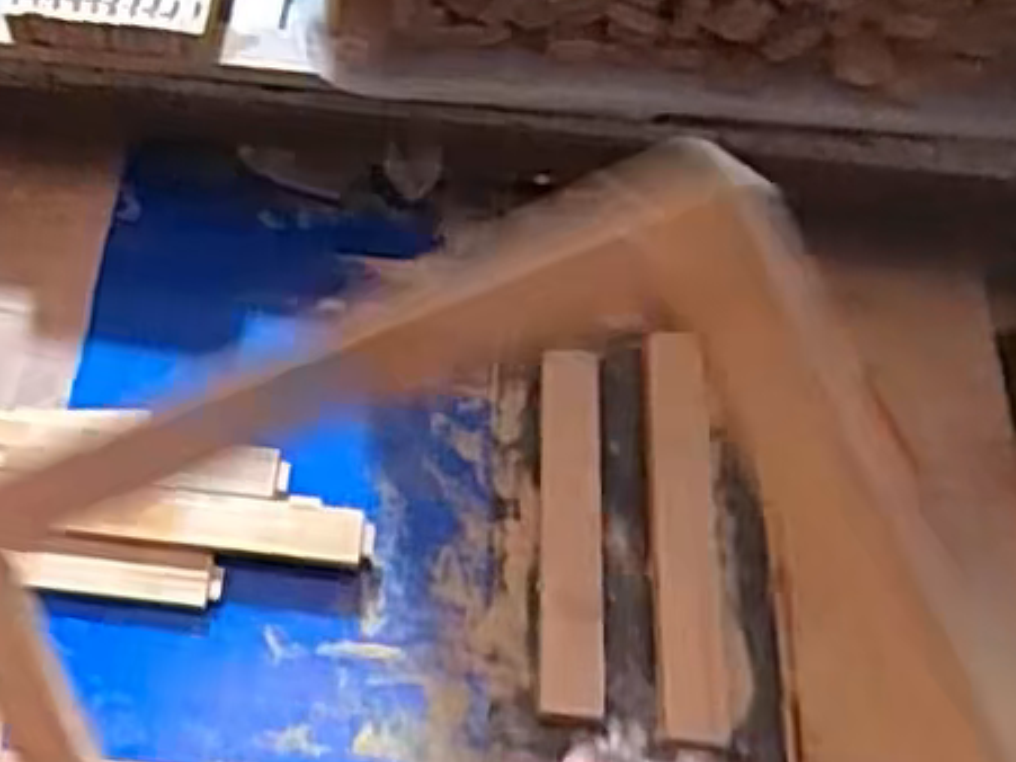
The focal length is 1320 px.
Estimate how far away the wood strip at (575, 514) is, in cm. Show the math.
Edge pixels: (570, 349), (570, 722)
Physical size: about 19.4 cm
Size in the image = 722 - 349 = 373 px
Distance from the camera = focal length * physical size / size in the image = 1320 * 19.4 / 373 = 68.7 cm
